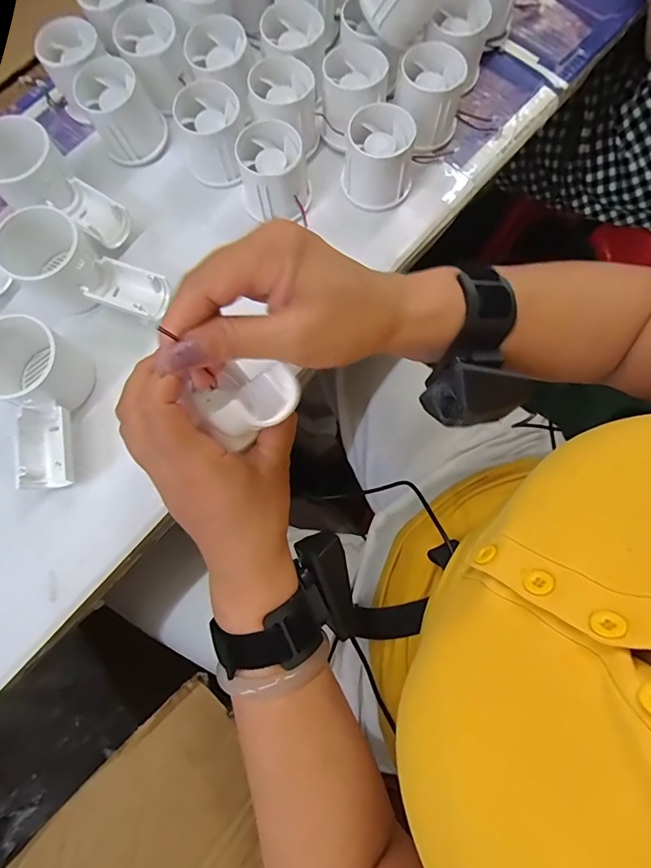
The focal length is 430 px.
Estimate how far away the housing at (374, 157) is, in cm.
34.8
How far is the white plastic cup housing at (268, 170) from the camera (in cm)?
34.8
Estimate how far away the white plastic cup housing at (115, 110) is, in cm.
36.7
